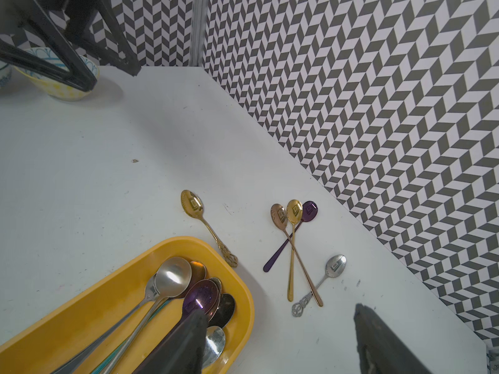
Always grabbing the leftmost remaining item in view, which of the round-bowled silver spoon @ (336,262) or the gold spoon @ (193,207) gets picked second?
the round-bowled silver spoon

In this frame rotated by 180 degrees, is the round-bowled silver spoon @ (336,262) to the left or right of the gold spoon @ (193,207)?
left

